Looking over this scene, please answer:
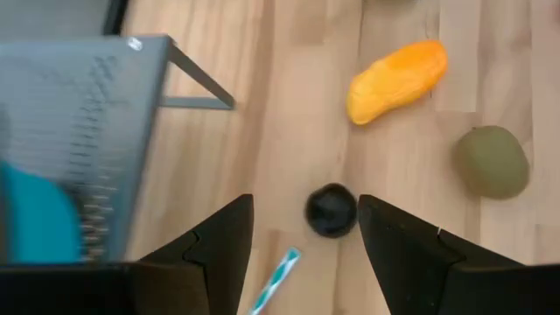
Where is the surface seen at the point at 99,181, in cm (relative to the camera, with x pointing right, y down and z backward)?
(-14.8, 1.7, -22.7)

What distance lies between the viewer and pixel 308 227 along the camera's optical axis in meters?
0.332

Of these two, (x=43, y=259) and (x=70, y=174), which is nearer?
(x=43, y=259)

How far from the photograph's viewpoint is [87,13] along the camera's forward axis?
0.479 m

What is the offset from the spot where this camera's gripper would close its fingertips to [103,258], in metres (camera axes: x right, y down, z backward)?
(-0.146, 0.055, -0.103)

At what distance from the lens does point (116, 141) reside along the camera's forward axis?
0.230m

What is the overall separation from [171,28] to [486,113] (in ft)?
1.465

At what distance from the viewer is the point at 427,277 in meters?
0.066

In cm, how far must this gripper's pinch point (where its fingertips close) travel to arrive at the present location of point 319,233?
19.7

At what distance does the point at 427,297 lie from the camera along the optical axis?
0.066 metres

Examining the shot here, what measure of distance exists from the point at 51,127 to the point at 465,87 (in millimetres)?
423

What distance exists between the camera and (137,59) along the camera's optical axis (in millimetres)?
240

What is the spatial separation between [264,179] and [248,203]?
259mm

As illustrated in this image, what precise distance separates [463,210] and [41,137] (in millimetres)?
415

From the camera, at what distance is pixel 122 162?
0.225 meters

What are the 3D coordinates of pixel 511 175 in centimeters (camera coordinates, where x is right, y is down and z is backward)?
(20.5, 1.3, -25.1)

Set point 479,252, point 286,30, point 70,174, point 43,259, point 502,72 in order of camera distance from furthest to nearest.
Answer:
point 286,30 > point 502,72 > point 70,174 > point 43,259 > point 479,252

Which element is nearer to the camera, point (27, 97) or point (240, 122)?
point (27, 97)

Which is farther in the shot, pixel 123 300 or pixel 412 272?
pixel 412 272

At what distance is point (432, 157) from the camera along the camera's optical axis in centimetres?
31.2

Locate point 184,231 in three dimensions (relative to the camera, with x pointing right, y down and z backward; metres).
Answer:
(-0.129, 0.093, -0.370)

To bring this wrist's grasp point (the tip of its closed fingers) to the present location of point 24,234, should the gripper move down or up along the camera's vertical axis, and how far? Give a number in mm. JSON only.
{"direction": "down", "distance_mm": 24}

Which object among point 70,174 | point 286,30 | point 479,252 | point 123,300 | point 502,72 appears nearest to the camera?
point 123,300

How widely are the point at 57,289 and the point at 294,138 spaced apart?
12.89 inches

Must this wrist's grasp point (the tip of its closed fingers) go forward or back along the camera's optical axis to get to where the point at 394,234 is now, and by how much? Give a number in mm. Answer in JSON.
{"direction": "back", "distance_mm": 31}

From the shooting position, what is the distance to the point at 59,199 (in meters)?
0.205

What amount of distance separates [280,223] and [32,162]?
0.817 feet
